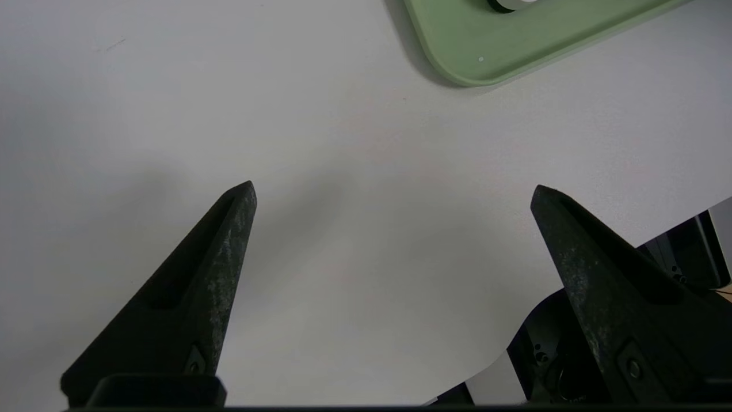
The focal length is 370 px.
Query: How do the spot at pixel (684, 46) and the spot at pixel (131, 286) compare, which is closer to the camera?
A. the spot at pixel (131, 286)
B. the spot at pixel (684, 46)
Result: A.
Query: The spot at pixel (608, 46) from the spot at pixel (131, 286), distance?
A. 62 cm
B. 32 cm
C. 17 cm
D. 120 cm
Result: B.
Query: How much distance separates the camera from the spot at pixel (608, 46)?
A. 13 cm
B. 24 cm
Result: B.
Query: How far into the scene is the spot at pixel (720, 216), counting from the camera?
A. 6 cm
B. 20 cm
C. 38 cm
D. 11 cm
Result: C.
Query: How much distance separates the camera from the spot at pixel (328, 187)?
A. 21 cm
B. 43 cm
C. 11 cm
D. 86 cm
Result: A.
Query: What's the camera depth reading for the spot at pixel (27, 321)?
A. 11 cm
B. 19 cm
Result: B.
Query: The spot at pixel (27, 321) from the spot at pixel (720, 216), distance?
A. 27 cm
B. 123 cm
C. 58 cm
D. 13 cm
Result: C.
